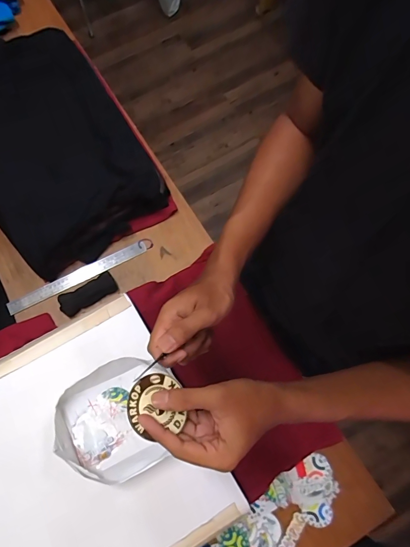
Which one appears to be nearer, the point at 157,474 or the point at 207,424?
the point at 207,424

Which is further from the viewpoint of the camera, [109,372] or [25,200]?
[25,200]

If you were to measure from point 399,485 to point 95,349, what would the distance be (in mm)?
1455

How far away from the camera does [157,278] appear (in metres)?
0.780

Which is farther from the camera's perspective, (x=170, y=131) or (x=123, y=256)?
(x=170, y=131)

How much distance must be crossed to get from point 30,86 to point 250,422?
33.79 inches

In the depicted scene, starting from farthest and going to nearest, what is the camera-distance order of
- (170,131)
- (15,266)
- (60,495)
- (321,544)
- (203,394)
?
(170,131)
(15,266)
(321,544)
(60,495)
(203,394)

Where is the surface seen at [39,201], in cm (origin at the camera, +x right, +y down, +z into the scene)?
(-37.1, -16.0, 76.8)

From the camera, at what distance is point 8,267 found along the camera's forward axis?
29.76 inches

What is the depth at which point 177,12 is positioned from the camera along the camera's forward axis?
209.8 centimetres

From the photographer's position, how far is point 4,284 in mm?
739

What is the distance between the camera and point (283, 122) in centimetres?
47.0

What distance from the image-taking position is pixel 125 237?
2.631ft

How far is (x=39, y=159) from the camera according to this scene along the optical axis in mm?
796

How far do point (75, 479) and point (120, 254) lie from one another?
457mm

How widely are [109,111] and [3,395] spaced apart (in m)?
0.679

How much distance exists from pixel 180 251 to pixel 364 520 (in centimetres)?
64.5

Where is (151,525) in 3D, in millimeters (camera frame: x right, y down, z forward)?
(-81, 381, 502)

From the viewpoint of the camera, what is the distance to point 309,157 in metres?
0.460

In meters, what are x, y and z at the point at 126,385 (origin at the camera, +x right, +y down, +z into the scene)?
(-0.129, 0.182, 0.550)

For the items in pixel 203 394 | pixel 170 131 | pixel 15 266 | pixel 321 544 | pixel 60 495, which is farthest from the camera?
pixel 170 131

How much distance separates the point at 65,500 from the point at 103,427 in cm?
12.4

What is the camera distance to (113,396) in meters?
0.541
